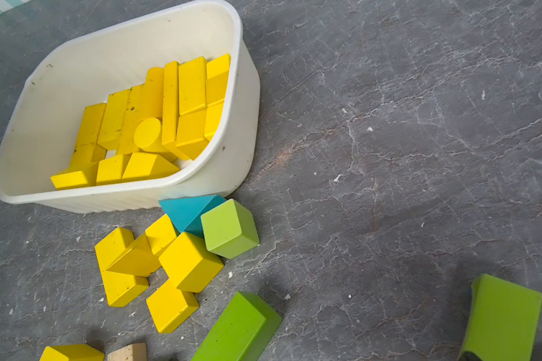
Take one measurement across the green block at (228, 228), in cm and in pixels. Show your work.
Real size ≈ 3.9 cm
Endpoints: (217, 206), (240, 253)
Size in pixels = √((240 - 217)² + (253 - 206)²) = 52 px
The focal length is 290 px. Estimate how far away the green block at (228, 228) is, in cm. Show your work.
Depth = focal length × real size / size in pixels = 290 × 3.9 / 52 = 21.8 cm
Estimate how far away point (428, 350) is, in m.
0.182
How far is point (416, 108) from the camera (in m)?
0.235
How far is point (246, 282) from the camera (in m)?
0.231
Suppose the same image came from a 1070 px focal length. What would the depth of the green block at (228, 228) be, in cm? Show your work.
Depth = focal length × real size / size in pixels = 1070 × 3.9 / 52 = 80.2 cm
